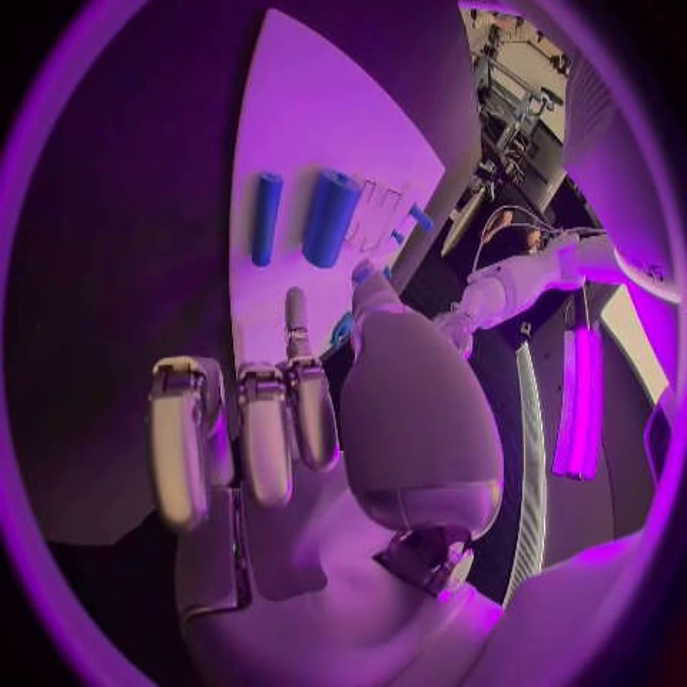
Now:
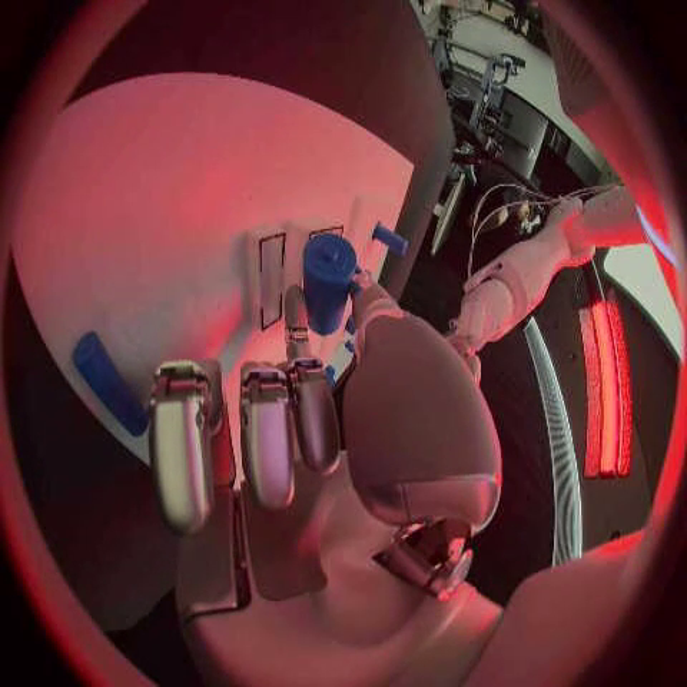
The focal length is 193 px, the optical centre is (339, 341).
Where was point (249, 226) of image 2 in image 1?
[356, 166]
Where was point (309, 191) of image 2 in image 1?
[387, 161]
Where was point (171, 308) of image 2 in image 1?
[307, 188]
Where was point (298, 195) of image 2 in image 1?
[381, 161]
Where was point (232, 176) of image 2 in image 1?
[360, 133]
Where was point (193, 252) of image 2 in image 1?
[331, 163]
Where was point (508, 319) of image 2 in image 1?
[500, 313]
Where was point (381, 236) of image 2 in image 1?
[415, 211]
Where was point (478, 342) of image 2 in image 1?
[473, 324]
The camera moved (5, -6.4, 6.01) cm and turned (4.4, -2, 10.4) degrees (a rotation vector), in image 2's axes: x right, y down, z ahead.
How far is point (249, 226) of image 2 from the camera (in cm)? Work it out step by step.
In image 1: (356, 166)
Lens distortion: too large to triangulate
Estimated depth: about 9.6 cm
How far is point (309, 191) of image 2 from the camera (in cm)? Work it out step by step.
In image 1: (387, 161)
Lens distortion: too large to triangulate
Estimated depth: about 11.9 cm
